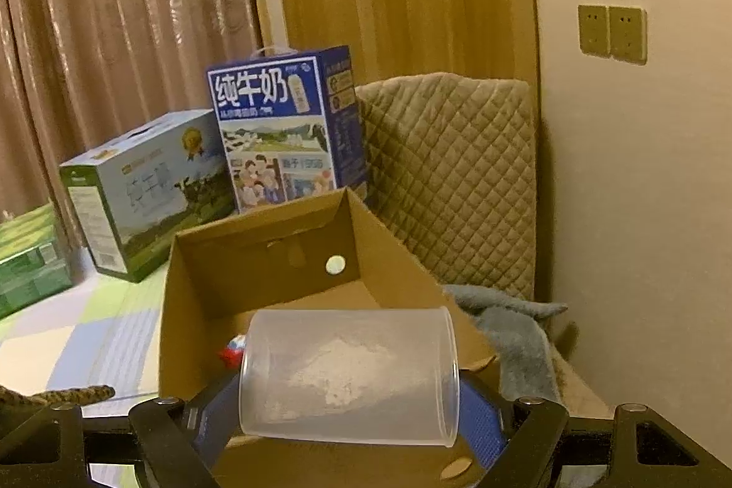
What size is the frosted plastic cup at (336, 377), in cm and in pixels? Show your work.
Physical size ~ 6.4 cm
Edges: (239, 377), (458, 377)
Size in pixels = 458 - 239 = 219 px
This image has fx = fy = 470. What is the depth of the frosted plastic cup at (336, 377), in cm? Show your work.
Depth = focal length * physical size / size in pixels = 470 * 6.4 / 219 = 13.7 cm
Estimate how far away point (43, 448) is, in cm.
7.0
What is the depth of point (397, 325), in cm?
14.4
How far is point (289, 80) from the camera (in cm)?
65.0
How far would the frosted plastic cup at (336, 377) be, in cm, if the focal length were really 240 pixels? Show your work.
Depth = focal length * physical size / size in pixels = 240 * 6.4 / 219 = 7.0 cm
